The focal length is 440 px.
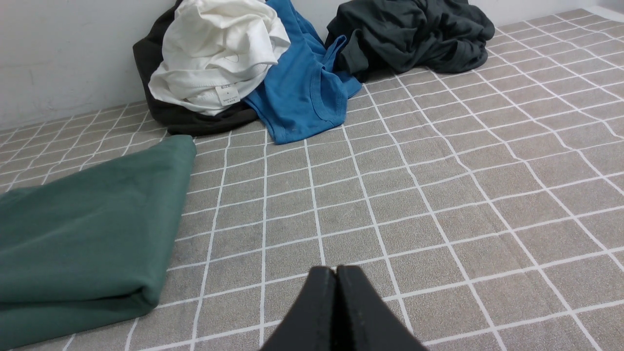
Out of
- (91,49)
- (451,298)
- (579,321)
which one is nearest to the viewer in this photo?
(579,321)

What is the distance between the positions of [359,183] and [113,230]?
0.723 ft

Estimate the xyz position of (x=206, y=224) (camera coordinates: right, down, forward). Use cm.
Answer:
(-10.8, 3.9, 41.8)

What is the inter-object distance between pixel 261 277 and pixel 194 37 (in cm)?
37.1

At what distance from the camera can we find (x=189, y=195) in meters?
0.468

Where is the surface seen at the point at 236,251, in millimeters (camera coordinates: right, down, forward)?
(-73, 59, 379)

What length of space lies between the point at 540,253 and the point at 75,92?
2.430ft

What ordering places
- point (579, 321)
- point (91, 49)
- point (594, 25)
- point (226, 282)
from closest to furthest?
point (579, 321)
point (226, 282)
point (594, 25)
point (91, 49)

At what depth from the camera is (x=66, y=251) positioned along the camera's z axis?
359 mm

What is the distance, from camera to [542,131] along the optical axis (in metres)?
0.433

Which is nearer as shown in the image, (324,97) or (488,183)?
(488,183)

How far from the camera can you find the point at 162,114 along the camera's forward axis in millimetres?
617

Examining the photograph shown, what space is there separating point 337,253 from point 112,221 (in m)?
0.199

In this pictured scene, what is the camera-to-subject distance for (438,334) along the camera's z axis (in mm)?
273

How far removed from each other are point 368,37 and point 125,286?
0.430 m

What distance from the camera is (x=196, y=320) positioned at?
322mm

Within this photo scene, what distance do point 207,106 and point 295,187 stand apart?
0.210 metres

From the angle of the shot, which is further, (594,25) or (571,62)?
(594,25)

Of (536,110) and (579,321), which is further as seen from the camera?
(536,110)

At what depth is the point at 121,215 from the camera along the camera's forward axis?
39.1 cm

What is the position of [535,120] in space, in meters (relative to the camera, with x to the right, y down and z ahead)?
(0.217, -0.064, 0.451)

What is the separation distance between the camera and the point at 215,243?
0.394m

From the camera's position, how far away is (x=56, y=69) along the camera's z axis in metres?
0.723
